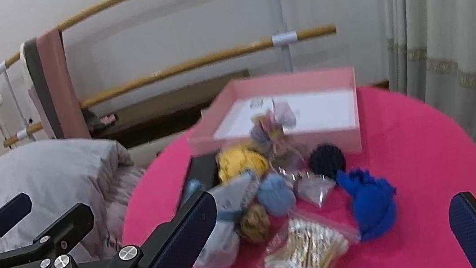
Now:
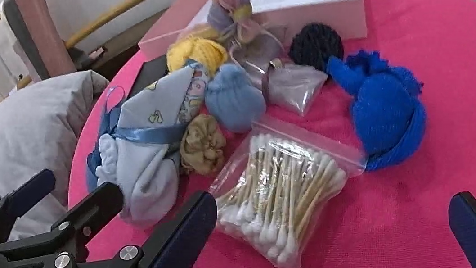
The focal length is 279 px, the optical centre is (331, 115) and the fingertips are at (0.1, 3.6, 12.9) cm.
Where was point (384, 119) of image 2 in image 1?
[371, 210]
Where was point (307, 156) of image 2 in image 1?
[326, 232]
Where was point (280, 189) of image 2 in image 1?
[311, 249]
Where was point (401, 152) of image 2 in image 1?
[382, 229]
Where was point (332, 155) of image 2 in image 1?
[340, 231]
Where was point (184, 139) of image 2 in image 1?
[244, 219]
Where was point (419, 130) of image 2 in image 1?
[392, 217]
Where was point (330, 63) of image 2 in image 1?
[338, 175]
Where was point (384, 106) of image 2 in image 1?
[371, 203]
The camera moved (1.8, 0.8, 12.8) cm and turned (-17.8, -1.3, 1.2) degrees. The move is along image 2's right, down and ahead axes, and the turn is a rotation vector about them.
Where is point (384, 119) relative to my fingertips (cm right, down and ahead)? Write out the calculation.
Match in image 1: (371, 210)
Lens distortion: small
Without the rotation = (371, 210) rotated by (17.8, 1.3, -1.2) degrees = (376, 119)
Shift in x = 376 − 384 = -8 px, too small to triangulate
Estimated depth ≈ 16.3 cm
Right of the camera = (x − centre x) × depth ÷ focal length = (384 − 331) × 16.3 ÷ 279 = 3.1 cm
Down from the camera = (y − centre y) × depth ÷ focal length = (119 − 115) × 16.3 ÷ 279 = 0.2 cm
Offset = (right, down, depth) − fingertips = (3.1, 0.2, 16.3) − (0.1, 3.6, 12.9) = (3.0, -3.4, 3.4) cm
Would closing now pinch that exact spot? no
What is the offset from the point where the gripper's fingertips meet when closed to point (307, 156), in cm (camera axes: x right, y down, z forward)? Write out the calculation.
Match in image 1: (326, 232)
Lens distortion: small
Without the rotation = (326, 232) rotated by (17.8, 1.3, -1.2) degrees = (334, 139)
Shift in x = 334 − 307 = 27 px
Pixels from centre = 334 − 331 = 3 px
Depth = (focal length × move right − pixels from centre × move ahead) ÷ shift = (279 × 1.8 − 3 × 12.8) ÷ 27 = (502.2 − 38.4) ÷ 27 = 463.8 ÷ 27 = 17.2 cm
Right of the camera = (x − centre x) × depth ÷ focal length = (307 − 331) × 17.2 ÷ 279 = -1.5 cm
Down from the camera = (y − centre y) × depth ÷ focal length = (156 − 115) × 17.2 ÷ 279 = 2.5 cm
Offset = (right, down, depth) − fingertips = (-1.5, 2.5, 17.2) − (0.1, 3.6, 12.9) = (-1.6, -1.1, 4.3) cm
Would closing now pinch that exact spot? no
